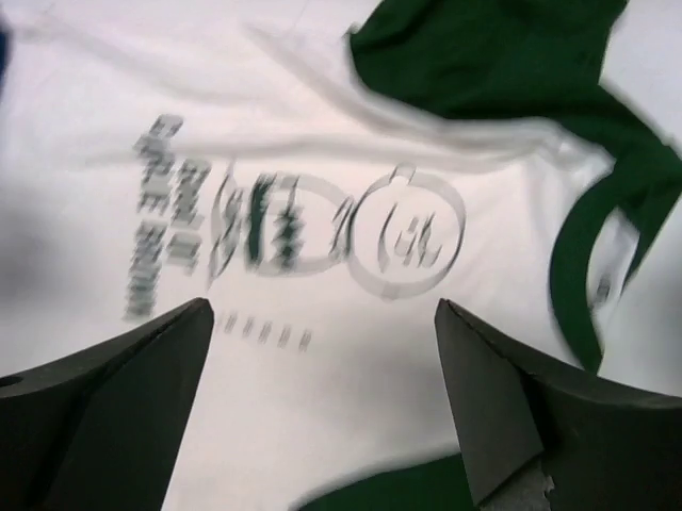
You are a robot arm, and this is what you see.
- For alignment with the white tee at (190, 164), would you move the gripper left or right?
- Left.
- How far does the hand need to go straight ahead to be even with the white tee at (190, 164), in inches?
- 8.8 inches.
